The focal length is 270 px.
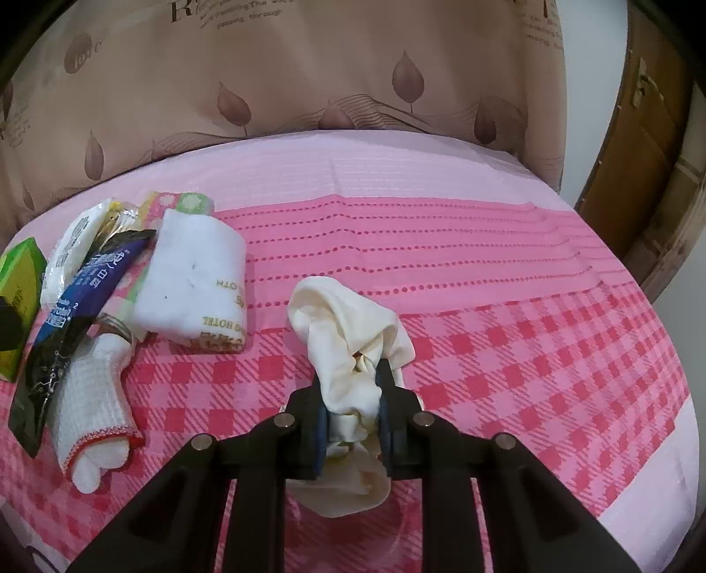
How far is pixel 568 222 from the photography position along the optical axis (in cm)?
24.9

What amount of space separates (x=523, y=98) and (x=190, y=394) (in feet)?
1.980

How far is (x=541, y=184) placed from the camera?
0.312m

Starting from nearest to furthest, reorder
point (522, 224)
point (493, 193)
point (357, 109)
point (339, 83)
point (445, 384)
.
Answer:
point (445, 384) < point (522, 224) < point (493, 193) < point (339, 83) < point (357, 109)

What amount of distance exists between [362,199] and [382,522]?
0.232 metres

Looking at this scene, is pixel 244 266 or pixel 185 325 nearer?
pixel 185 325

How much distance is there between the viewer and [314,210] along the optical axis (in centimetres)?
21.5

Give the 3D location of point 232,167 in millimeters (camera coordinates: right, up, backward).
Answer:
(-144, 158, -277)

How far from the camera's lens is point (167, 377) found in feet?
0.379

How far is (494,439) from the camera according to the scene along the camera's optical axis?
66 mm

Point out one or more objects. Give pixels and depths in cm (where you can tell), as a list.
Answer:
- cream cloth (348, 321): 10.2 cm
- ribbed glove (95, 418)

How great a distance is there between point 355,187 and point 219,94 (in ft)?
0.867

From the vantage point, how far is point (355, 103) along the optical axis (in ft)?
1.071

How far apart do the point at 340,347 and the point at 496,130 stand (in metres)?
0.513

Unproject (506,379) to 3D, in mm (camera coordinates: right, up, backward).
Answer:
(83, -44, -125)

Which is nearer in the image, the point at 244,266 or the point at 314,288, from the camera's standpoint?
the point at 314,288

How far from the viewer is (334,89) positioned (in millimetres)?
299

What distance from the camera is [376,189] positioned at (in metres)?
0.243
